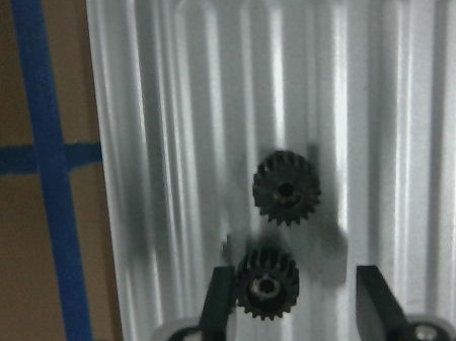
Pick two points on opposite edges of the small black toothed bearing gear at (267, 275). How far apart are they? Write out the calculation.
Real size ≈ 2.1 cm
Opposite edges: (267, 249), (267, 317)
Apparent size = 317 - 249 = 68 px
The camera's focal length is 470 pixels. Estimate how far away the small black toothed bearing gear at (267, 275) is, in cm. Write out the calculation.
Distance from the camera = focal length × real size / apparent size = 470 × 2.1 / 68 = 14.5 cm
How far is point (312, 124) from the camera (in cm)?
15.4
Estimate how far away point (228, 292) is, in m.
0.14
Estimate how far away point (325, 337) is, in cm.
16.9
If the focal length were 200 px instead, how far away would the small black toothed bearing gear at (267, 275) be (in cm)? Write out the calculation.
Distance from the camera = focal length × real size / apparent size = 200 × 2.1 / 68 = 6.2 cm
